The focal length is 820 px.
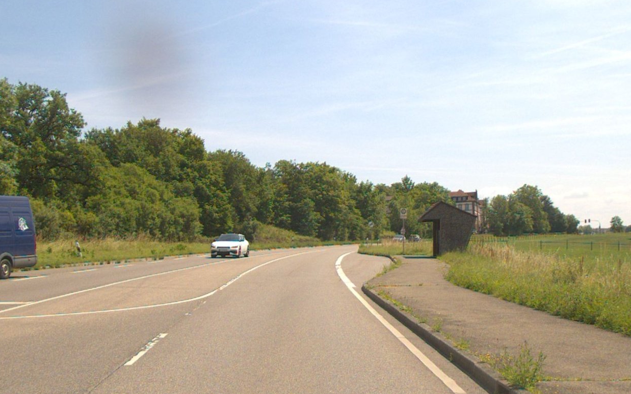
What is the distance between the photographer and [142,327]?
1329 centimetres

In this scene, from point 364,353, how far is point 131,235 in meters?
57.5

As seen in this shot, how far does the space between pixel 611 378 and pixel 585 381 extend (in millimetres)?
336

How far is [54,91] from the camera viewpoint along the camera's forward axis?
64008 mm

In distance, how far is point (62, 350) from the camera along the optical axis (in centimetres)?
1075

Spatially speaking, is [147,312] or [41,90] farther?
[41,90]

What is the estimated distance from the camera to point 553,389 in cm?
719

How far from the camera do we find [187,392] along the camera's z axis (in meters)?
7.91

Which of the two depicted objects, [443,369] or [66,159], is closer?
[443,369]

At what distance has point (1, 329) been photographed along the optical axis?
1289cm

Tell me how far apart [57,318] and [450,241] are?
114 feet

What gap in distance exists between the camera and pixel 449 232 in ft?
155

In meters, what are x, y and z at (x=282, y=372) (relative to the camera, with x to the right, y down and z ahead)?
(-0.37, 1.86, 9.02)

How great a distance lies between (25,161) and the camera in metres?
59.9

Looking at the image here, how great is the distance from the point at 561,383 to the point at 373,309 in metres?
9.26

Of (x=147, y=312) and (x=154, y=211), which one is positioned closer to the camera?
(x=147, y=312)

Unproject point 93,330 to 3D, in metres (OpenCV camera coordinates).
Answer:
(-3.49, 2.00, 12.76)

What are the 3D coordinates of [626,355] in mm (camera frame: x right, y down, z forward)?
(3397, 1659, 9019)

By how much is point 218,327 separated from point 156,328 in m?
1.01

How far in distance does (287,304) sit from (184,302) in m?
2.39

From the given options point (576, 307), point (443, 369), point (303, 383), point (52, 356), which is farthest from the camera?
point (576, 307)

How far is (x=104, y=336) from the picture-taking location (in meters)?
12.1

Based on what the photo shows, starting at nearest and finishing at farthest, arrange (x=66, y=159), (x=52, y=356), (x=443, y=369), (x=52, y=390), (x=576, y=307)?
(x=52, y=390)
(x=443, y=369)
(x=52, y=356)
(x=576, y=307)
(x=66, y=159)
